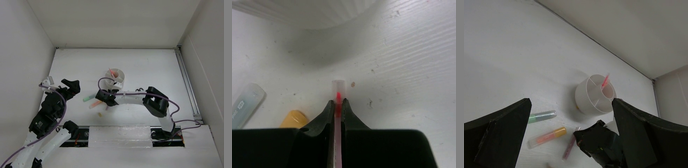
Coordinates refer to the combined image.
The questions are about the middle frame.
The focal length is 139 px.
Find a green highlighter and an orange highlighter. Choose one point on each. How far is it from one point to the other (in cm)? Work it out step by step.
Green highlighter: pixel (246, 101), depth ≈ 15.9 cm
Orange highlighter: pixel (294, 119), depth ≈ 15.0 cm
Offset in the image plane ≈ 6.2 cm
Depth offset = 15.9 − 15.0 = 0.9 cm
Straight-line distance = √(offset in the image plane² + depth offset²) = √(6.2² + 0.9²) = 6.3 cm
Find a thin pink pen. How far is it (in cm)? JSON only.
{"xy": [338, 87], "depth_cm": 14.8}
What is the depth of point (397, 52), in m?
0.130
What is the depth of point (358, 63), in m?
0.139
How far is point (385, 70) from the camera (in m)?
0.135
